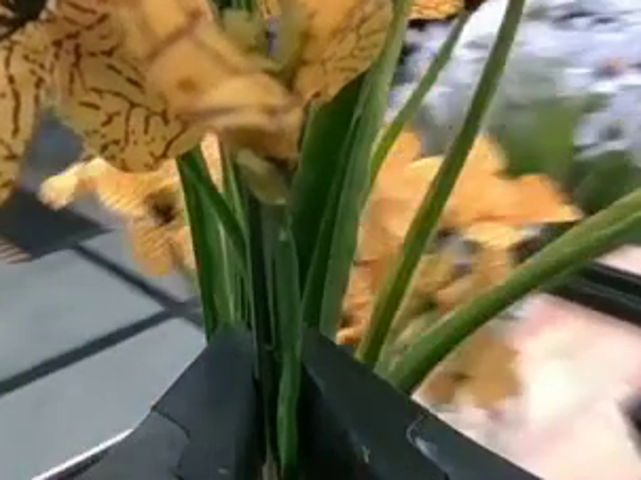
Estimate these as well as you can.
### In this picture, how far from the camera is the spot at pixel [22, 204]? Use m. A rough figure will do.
Roughly 3.41 meters

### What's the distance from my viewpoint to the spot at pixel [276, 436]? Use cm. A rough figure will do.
Roughly 10 centimeters

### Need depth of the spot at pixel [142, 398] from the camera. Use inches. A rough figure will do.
Roughly 78 inches

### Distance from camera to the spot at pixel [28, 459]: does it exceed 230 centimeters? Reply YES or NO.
NO

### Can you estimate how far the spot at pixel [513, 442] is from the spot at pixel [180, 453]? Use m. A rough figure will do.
Roughly 0.54 meters

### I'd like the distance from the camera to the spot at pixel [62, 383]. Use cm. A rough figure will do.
Roughly 200 centimeters

